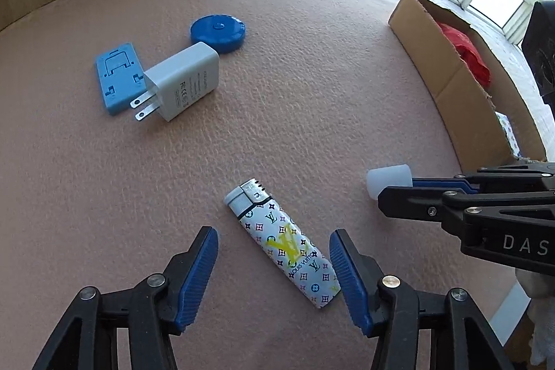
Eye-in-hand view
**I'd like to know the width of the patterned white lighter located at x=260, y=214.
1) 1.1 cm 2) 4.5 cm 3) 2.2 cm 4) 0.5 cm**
3

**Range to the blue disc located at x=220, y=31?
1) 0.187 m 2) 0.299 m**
1

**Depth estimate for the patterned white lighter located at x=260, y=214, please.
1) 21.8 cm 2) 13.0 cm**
2

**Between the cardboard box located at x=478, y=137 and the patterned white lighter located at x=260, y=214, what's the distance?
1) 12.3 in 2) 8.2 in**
2

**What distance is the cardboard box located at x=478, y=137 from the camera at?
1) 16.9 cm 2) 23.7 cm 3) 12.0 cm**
1

